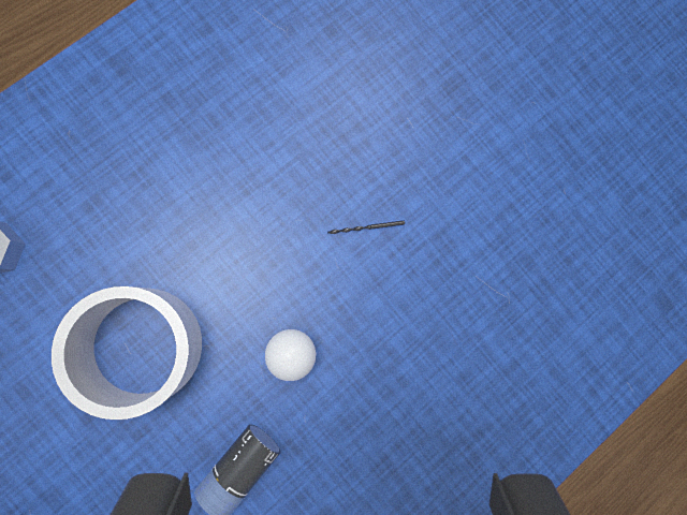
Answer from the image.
Compared with the fingertips, the drill bit sits off to the side by 2 cm to the right.
Moving straight along its axis, the tool tip reaches the level of the drill bit after 30 cm.
To reach the battery, the hand has to go left.
Measured along the approach axis, the fingertips are short of the roll of tape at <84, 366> by 22 cm.
The camera is separated from the ball by 34 cm.
Measured left/right from the fingertips, the ball sits 4 cm to the left.
Lining my fingers up with the roll of tape takes a sideways move of 19 cm to the left.
Compared with the jaws, the spot at <673, 231> is off to the right.
